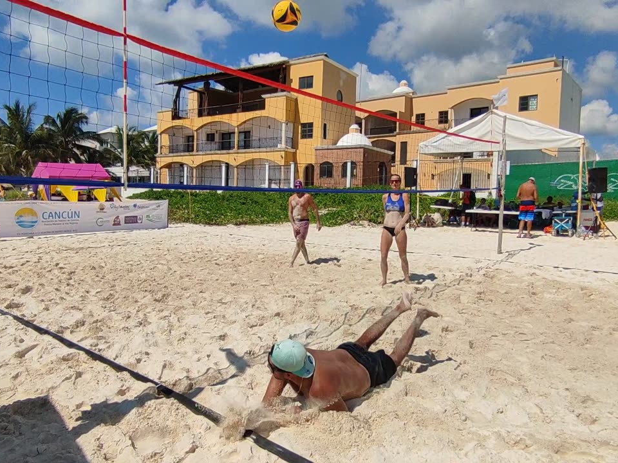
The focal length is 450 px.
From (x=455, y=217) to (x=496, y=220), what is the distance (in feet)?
3.25

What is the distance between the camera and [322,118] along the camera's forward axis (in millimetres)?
22800

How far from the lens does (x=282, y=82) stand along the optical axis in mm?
24596

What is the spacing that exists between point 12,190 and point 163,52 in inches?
909

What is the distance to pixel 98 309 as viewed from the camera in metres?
3.88

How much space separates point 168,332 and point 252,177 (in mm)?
19685

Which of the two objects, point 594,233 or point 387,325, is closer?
point 387,325

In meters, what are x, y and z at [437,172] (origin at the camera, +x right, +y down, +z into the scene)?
(6.05, -2.79, 21.14)

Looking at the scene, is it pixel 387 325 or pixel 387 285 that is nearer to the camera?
pixel 387 325

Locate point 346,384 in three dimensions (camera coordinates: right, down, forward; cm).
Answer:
(19, 77, 226)

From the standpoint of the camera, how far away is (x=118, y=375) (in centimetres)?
262

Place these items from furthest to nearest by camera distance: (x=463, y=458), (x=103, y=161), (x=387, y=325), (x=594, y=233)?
1. (x=103, y=161)
2. (x=594, y=233)
3. (x=387, y=325)
4. (x=463, y=458)

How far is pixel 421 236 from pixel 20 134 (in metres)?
24.2

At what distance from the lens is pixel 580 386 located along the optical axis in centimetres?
258

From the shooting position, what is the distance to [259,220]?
12581 millimetres

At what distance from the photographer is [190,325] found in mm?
3515

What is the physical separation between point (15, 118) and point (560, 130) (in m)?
24.8

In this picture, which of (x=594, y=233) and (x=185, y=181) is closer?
(x=594, y=233)

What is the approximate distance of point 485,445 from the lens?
2.00 meters

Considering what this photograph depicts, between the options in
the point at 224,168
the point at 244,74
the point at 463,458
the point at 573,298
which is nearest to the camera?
the point at 463,458

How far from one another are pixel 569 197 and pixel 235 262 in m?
14.5

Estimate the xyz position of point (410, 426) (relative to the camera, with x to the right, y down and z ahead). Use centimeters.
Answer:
(48, 92, 212)

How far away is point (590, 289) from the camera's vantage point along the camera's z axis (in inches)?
188
